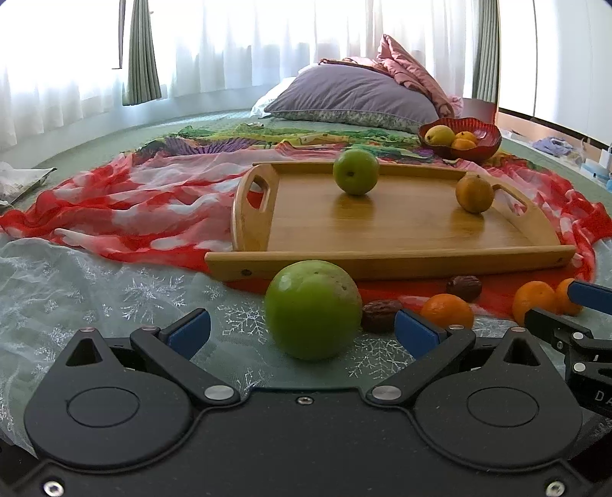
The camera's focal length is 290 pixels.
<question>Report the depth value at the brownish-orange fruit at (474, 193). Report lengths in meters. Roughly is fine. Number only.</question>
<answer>0.30</answer>
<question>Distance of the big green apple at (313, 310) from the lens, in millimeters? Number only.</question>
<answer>136</answer>
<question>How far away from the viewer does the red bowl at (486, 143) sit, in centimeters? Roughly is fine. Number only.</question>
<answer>57</answer>
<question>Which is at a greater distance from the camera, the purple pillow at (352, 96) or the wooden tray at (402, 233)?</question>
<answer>purple pillow</answer>
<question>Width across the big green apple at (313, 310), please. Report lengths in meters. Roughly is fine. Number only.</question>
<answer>0.05</answer>
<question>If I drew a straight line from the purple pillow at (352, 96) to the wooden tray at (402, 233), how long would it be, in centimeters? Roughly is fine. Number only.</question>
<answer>85</answer>
